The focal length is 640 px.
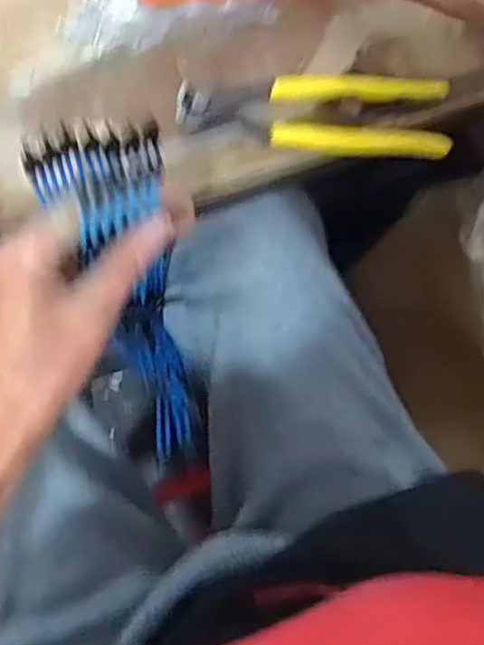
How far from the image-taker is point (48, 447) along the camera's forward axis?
420mm

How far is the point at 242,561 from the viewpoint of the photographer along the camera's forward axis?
0.46 m

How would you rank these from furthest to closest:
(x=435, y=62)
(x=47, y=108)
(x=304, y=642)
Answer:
(x=435, y=62), (x=47, y=108), (x=304, y=642)

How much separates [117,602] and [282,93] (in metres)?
0.36

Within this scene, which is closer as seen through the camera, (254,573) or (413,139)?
(413,139)

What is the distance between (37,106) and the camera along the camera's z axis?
38.8 centimetres

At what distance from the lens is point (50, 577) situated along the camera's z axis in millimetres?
419

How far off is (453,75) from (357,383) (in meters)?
0.21

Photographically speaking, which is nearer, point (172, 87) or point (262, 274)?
point (172, 87)

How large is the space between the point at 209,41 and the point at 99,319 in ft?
0.73

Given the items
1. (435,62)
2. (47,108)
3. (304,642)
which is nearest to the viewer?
(304,642)

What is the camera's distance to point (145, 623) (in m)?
0.44

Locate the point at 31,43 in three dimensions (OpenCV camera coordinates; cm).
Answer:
(-13.7, -18.1, 39.4)

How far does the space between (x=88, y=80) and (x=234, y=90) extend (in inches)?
3.71

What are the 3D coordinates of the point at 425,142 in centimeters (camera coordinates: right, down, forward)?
(11.0, -11.1, 41.2)

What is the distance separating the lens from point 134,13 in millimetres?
408

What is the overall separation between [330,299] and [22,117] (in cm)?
24.3

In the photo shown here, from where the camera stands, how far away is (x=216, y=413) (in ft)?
1.60

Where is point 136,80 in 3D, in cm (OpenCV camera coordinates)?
(-6.9, -15.6, 40.2)

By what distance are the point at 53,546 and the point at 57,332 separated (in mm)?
201

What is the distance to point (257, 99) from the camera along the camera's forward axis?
403 mm

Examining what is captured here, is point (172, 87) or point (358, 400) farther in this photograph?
point (358, 400)

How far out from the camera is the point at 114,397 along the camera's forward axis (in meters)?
1.06
